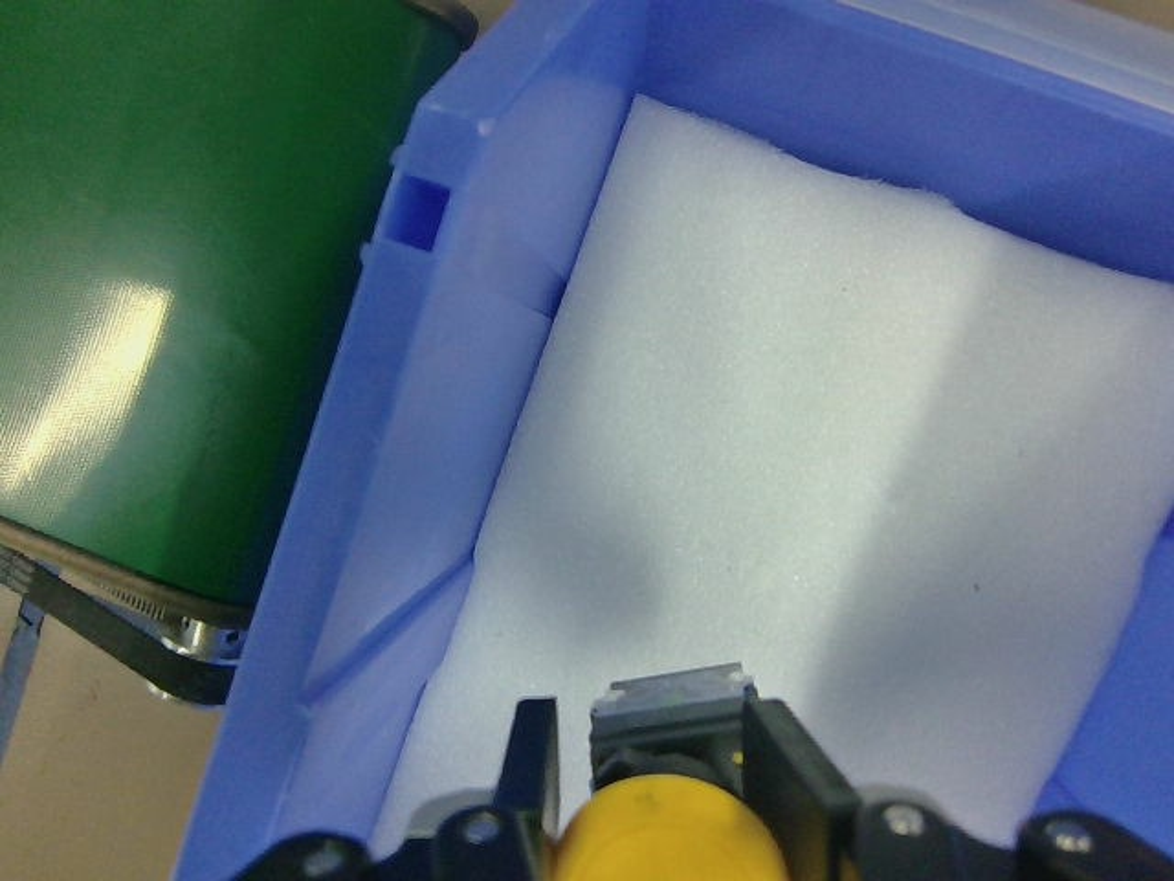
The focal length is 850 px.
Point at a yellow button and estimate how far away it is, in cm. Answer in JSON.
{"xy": [657, 826], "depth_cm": 12.9}
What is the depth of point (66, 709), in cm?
29.2
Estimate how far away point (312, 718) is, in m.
0.138
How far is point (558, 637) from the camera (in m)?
0.241
